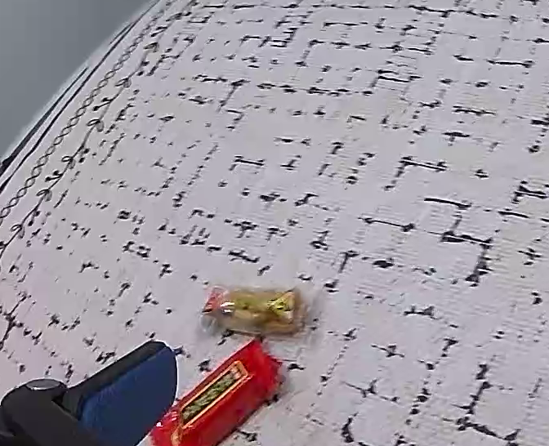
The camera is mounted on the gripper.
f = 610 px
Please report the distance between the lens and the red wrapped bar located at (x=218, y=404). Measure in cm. Approximately 24.9 cm.
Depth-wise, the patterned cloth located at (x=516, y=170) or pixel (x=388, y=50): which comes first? It's the patterned cloth located at (x=516, y=170).
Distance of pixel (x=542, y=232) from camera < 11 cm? No.
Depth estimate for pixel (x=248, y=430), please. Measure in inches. Pixel (x=248, y=430) sits about 10.0 in away.
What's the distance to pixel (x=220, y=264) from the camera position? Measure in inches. It's about 12.6 in away.
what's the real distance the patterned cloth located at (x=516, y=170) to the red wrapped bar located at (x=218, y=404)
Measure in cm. Close to 17.0 cm.
